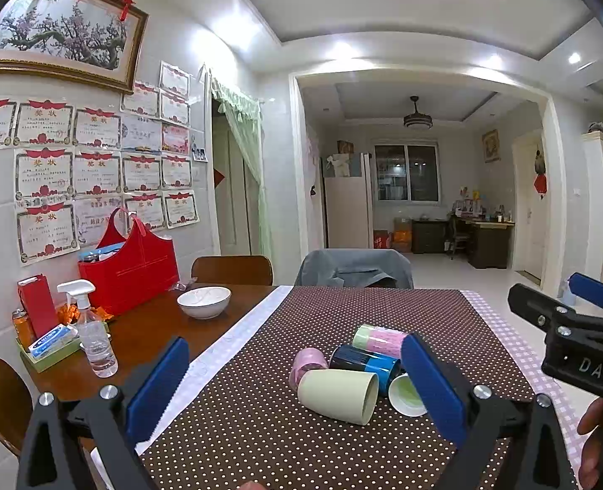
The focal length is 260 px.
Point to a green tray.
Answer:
(47, 352)

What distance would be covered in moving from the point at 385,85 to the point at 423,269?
269.8cm

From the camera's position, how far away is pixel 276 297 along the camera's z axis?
85.3cm

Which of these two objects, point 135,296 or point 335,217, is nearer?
point 135,296

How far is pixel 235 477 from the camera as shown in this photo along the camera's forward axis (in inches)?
8.33

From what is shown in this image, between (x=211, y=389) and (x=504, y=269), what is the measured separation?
4280mm

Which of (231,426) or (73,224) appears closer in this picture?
(231,426)

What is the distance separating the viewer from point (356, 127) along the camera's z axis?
15.436 feet

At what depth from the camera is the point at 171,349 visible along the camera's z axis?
8.9 cm

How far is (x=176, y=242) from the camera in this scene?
1329mm

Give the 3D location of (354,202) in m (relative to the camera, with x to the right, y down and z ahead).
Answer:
(0.814, -0.653, 3.888)

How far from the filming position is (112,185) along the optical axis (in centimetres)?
88.4

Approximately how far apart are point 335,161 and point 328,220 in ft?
3.062

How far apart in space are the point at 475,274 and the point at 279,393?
363.8 cm

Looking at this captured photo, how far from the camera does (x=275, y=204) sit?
256.1 cm

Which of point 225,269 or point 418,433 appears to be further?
point 225,269

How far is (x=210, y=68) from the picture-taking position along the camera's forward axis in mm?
1532

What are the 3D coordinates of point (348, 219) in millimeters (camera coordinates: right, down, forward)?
(731, -404, 3960)
